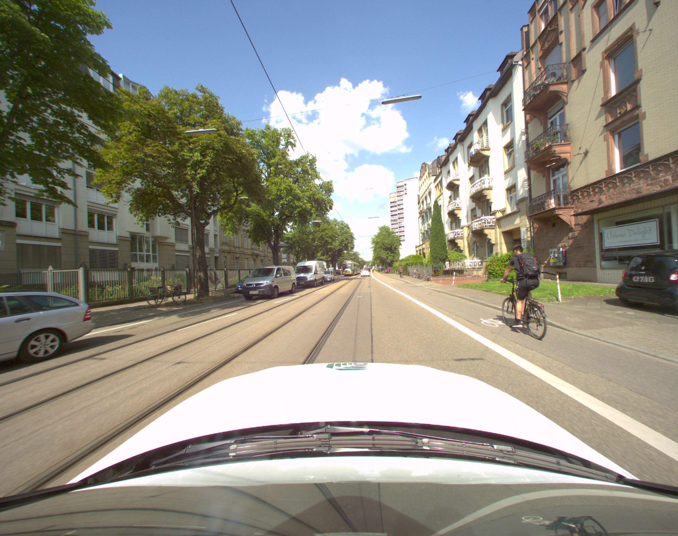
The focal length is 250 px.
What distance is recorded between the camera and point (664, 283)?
615cm

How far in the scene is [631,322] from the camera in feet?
19.0

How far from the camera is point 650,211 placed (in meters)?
11.0

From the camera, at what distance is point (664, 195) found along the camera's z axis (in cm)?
964

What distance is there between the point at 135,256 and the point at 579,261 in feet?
109

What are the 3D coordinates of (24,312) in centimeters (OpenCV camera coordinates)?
(-654, 93, 520)

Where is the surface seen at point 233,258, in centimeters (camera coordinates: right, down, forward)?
(-1656, -121, 3799)

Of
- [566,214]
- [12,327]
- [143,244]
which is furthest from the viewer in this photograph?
[143,244]

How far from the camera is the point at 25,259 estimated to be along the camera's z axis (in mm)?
15223

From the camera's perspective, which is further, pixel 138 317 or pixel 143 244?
pixel 143 244

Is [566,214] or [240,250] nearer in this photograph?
[566,214]

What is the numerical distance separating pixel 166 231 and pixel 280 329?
2562 centimetres

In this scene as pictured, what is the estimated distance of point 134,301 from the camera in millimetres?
15578

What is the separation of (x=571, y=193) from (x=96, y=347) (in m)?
21.1

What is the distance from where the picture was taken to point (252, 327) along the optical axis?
23.2 feet

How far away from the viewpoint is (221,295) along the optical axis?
17.6 m

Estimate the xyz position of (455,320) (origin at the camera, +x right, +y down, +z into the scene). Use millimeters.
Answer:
(3133, 1485, 7127)

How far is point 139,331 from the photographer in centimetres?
754

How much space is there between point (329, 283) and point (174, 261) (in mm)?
16546

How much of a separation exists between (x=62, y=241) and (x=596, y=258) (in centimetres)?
3203

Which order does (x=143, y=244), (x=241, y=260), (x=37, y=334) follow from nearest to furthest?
1. (x=37, y=334)
2. (x=143, y=244)
3. (x=241, y=260)

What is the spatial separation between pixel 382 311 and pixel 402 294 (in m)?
5.64

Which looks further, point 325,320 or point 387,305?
point 387,305
